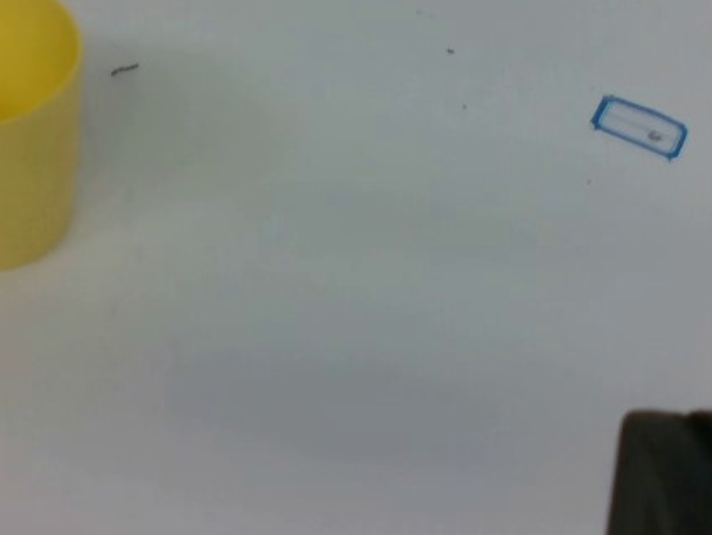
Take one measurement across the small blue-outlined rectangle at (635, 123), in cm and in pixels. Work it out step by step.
Actual span ≈ 4.1 cm
Edges: (598, 108), (685, 145)
Span in the image = √((685 - 598)² + (145 - 108)²) = 95 px
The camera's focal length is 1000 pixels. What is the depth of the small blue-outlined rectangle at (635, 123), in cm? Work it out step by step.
Distance from the camera = focal length × actual span / span in the image = 1000 × 4.1 / 95 = 43.2 cm
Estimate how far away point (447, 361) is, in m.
0.362
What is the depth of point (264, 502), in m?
0.320
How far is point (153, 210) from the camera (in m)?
0.395
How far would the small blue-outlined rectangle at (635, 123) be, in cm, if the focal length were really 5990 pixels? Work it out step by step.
Distance from the camera = focal length × actual span / span in the image = 5990 × 4.1 / 95 = 258.5 cm
